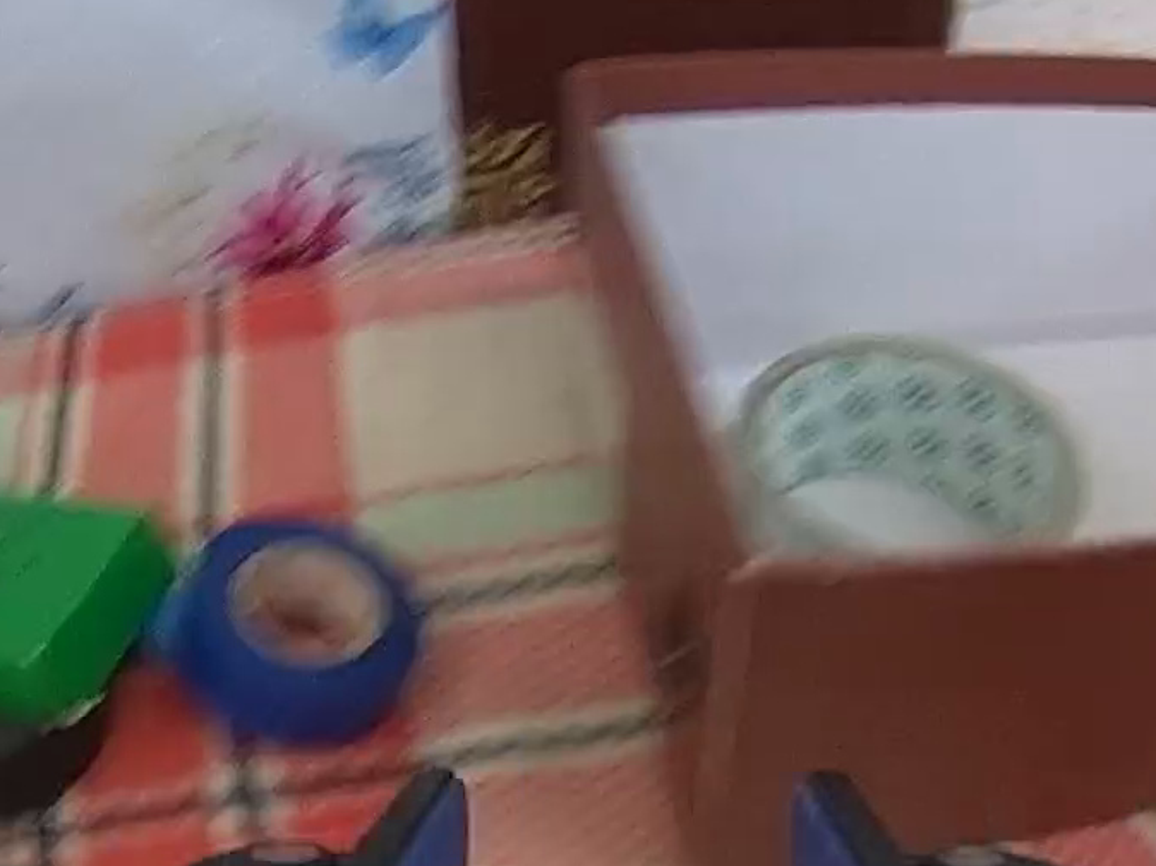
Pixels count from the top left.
If this photo were flipped upside down, would the blue tape roll seen at <289, 626> appear below the patterned tape roll seen at <860, 441>?
No
Which edge of the photo, right or left, is the blue tape roll seen at <289, 626> farther from?
Right
Would the centre of the photo get closer to the patterned tape roll seen at <860, 441> if the patterned tape roll seen at <860, 441> were nudged slightly rightward?
No
